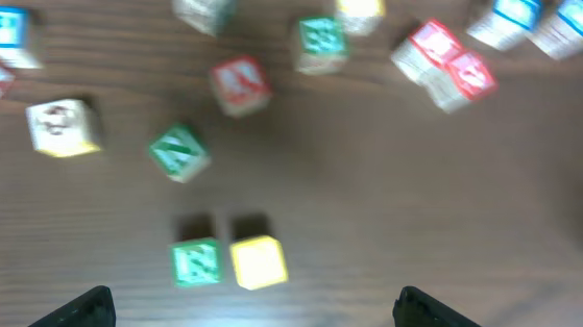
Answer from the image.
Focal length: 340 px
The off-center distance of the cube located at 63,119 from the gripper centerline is 5.0 in left.
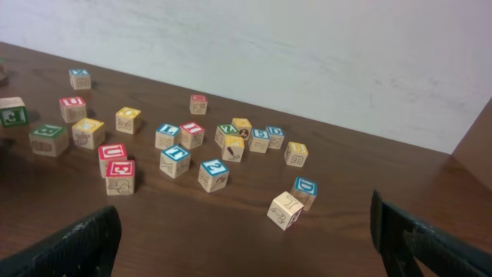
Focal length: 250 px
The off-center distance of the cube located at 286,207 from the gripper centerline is 2.0 in right.
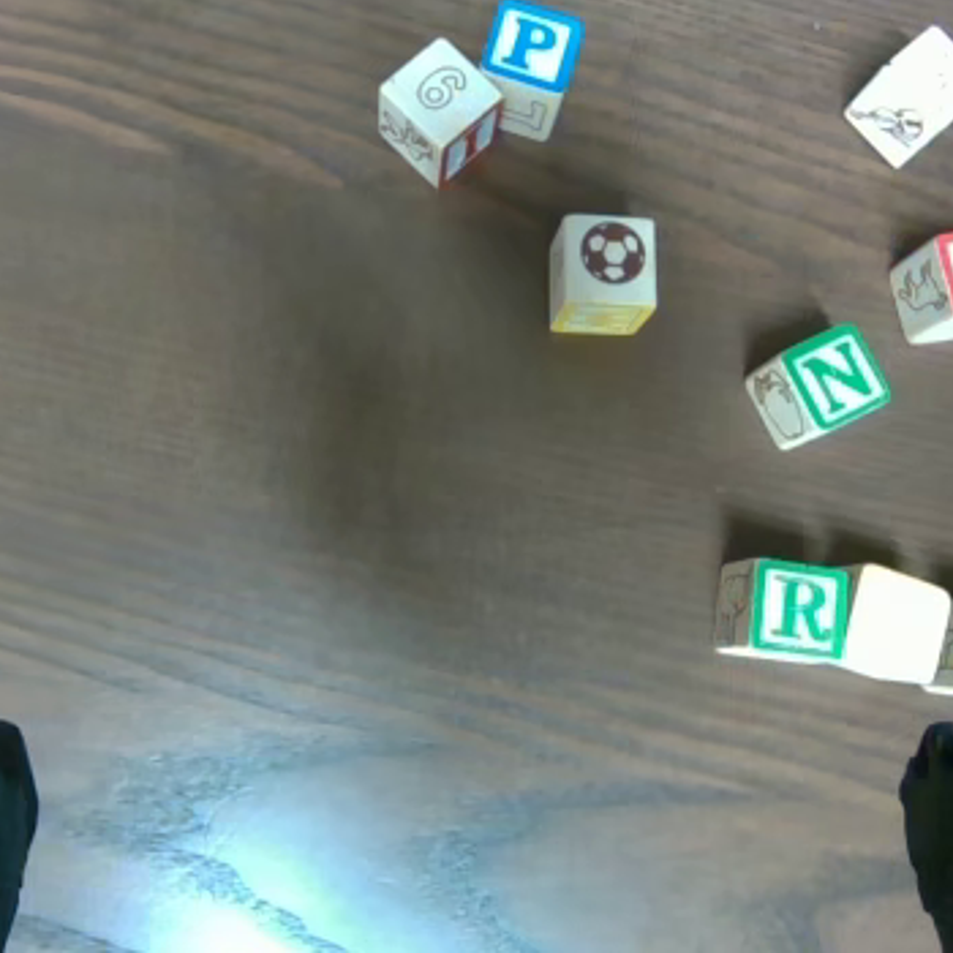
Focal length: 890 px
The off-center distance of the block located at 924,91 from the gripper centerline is 6.4 in right.
